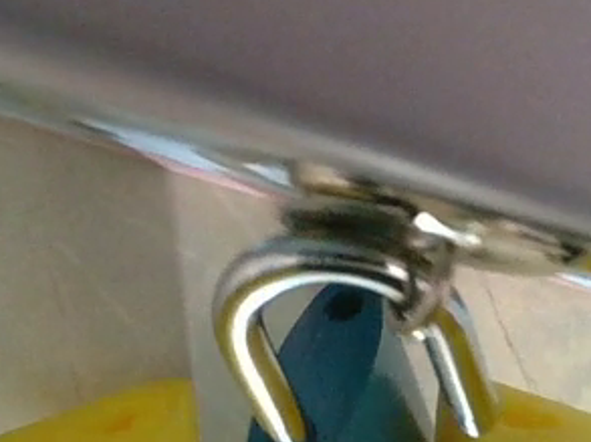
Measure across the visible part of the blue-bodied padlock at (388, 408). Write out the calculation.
Physical size ≈ 2.4 cm
Edge pixels: (249, 440), (487, 386)
Size in the image = √((487 − 249)² + (440 − 386)²) = 244 px
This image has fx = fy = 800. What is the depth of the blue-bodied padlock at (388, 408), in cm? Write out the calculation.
Depth = focal length × physical size / size in the image = 800 × 2.4 / 244 = 7.9 cm
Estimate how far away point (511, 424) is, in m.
0.078
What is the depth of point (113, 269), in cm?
9.6
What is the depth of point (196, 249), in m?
0.099
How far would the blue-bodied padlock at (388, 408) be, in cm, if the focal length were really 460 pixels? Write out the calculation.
Depth = focal length × physical size / size in the image = 460 × 2.4 / 244 = 4.5 cm
